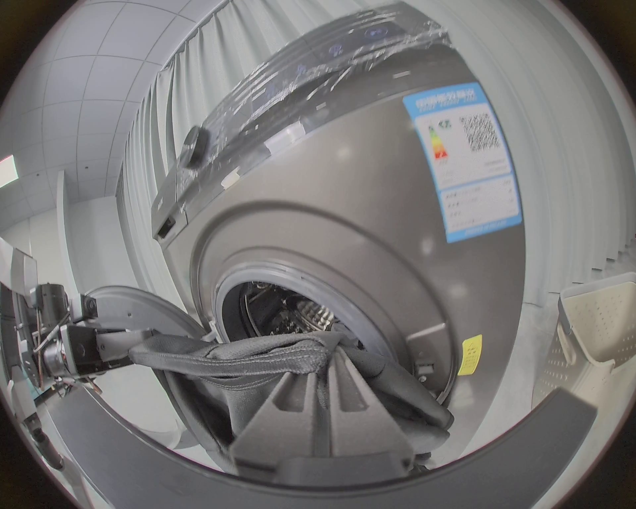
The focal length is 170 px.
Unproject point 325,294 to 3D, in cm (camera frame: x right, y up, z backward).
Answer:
(0.7, -4.1, -17.0)

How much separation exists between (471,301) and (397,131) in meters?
0.15

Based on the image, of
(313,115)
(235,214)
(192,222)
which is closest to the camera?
(313,115)

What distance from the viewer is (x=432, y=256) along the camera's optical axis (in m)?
0.12

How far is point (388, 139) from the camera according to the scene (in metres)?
0.10

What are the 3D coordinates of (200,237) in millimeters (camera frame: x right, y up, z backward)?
(-180, 25, -230)

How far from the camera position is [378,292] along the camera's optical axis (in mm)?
152

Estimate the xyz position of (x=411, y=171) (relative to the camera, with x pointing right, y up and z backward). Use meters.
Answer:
(0.065, 0.058, -0.106)

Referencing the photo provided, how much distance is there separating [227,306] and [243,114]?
28.9cm

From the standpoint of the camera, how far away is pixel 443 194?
10.2cm

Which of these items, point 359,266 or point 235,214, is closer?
point 359,266

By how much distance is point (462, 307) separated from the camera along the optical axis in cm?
11.6

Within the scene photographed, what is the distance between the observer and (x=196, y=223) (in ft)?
0.73

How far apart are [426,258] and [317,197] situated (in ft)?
0.33

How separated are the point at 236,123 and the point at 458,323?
28.8 centimetres

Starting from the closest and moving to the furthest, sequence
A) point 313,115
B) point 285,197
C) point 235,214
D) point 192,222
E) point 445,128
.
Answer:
point 445,128, point 313,115, point 285,197, point 235,214, point 192,222

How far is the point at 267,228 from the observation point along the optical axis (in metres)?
0.18

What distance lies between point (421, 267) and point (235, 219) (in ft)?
0.67

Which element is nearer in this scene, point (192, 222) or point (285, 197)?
point (285, 197)

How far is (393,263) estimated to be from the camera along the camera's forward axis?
0.14m

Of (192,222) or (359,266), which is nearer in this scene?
(359,266)

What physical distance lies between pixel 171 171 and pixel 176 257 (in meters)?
0.17

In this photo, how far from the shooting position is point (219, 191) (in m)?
0.18
